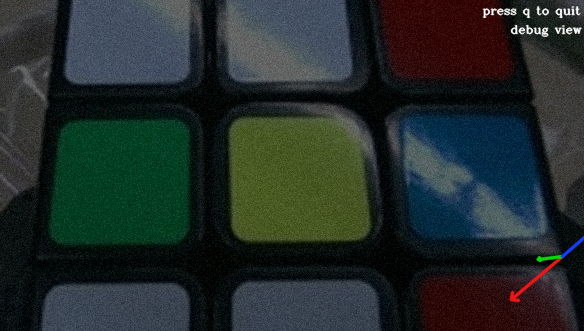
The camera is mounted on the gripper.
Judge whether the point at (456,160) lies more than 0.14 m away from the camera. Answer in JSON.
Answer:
{"estimate": false}
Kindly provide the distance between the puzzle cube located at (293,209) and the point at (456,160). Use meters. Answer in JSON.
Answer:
{"estimate_m": 0.02}
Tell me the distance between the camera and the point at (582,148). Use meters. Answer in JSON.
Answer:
{"estimate_m": 0.32}
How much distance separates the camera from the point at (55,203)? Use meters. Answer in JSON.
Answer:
{"estimate_m": 0.07}
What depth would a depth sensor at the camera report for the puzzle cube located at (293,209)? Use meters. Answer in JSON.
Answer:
{"estimate_m": 0.08}
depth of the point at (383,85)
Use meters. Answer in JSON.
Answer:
{"estimate_m": 0.08}
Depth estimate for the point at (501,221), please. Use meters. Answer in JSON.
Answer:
{"estimate_m": 0.08}
